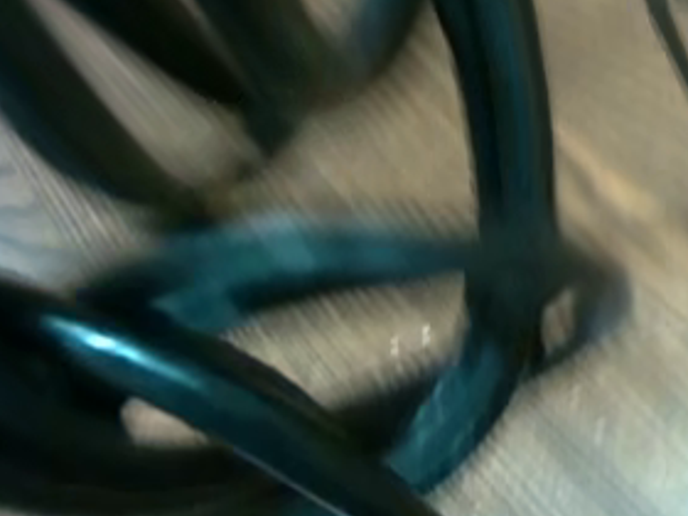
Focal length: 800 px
Give the depth of the spot at pixel (617,55) relative to the camera. No need to be exact. Answer: Approximately 274mm.
Could you work out the distance between the spot at pixel (559,52) and the spot at pixel (617,55)? No need to be exact. Answer: Approximately 22mm.
Is the spot at pixel (546,374) at less than 100mm from the camera? Answer: No.
